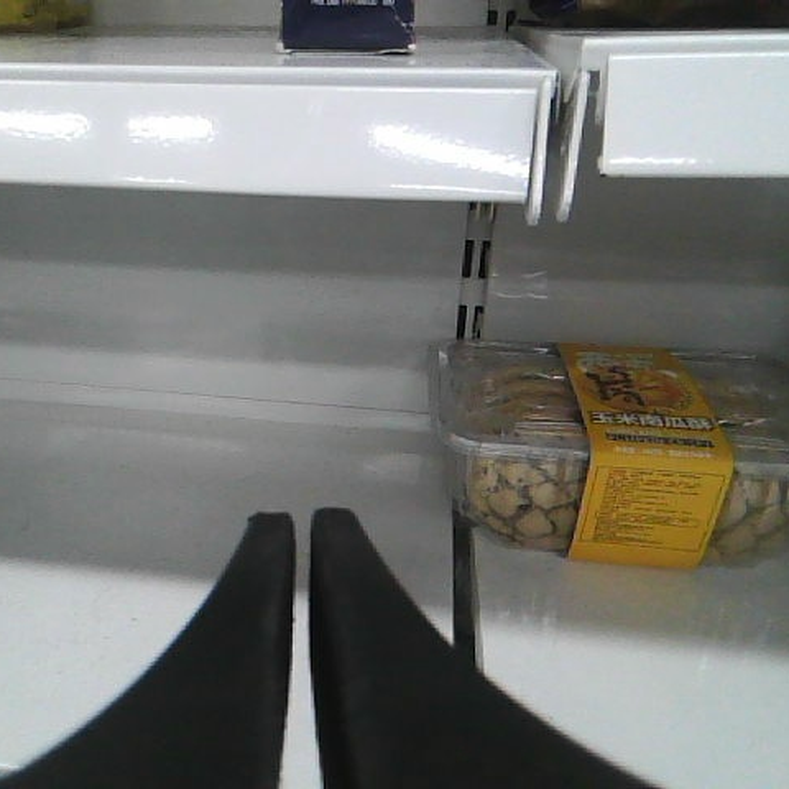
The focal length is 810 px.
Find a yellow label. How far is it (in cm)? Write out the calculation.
Pixel: (661, 452)
Opposite edges: (591, 457), (730, 450)
Apparent size = √((730 - 591)² + (457 - 450)²) = 139 px
Physical size ≈ 7.3 cm
Distance = focal length · physical size / apparent size = 810 · 7.3 / 139 = 42.5 cm
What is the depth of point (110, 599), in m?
0.476
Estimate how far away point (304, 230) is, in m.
0.592
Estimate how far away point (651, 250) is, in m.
0.552
